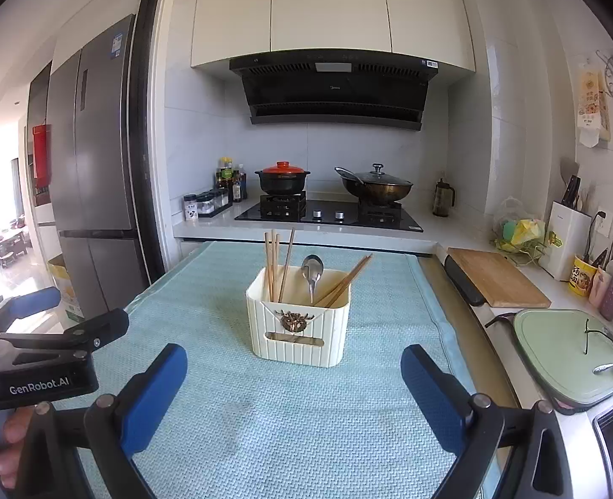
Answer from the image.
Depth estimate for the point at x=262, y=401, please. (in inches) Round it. The camera sees the point at x=262, y=401 at a depth of 13 inches.
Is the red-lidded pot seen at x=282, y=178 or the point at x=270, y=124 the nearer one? Of the two, the red-lidded pot seen at x=282, y=178 and the point at x=270, y=124, the one nearest the camera is the red-lidded pot seen at x=282, y=178.
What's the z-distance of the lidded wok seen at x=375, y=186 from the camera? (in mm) The lidded wok seen at x=375, y=186 sits 978 millimetres from the camera.
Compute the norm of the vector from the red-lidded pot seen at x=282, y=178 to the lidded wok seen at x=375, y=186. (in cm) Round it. The distance separating the red-lidded pot seen at x=282, y=178 and the lidded wok seen at x=375, y=186 is roughly 39 centimetres.
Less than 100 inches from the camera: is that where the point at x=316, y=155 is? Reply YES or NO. YES
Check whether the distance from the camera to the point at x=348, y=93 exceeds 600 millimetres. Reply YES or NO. YES
